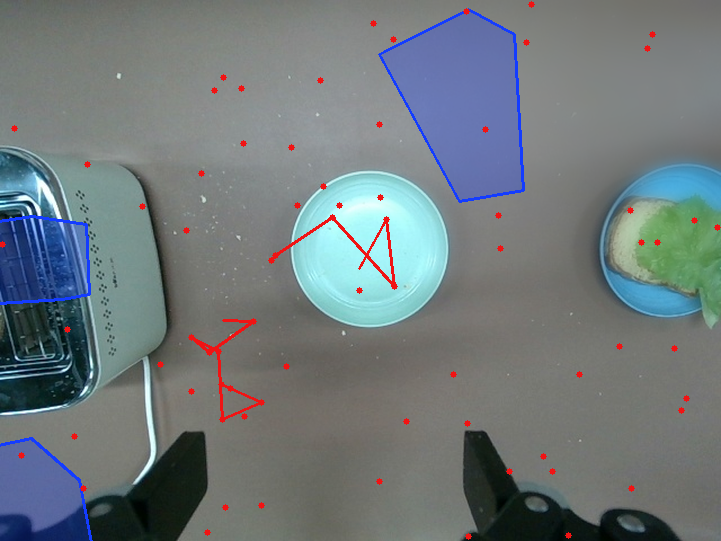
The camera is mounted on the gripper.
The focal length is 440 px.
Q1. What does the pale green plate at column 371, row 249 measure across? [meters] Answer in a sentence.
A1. The breadth of the pale green plate at column 371, row 249 is about 0.199m.

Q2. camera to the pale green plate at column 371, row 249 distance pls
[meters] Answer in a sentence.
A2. The pale green plate at column 371, row 249 appears at a camera distance of 0.569m.

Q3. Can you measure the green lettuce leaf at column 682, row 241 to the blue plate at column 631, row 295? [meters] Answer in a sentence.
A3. As the crow flies, the green lettuce leaf at column 682, row 241 to the blue plate at column 631, row 295 is 0.088m.

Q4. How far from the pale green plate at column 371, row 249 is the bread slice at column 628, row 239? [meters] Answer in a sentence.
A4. Measured in 3D, the distance from the bread slice at column 628, row 239 to the pale green plate at column 371, row 249 is 0.327m.

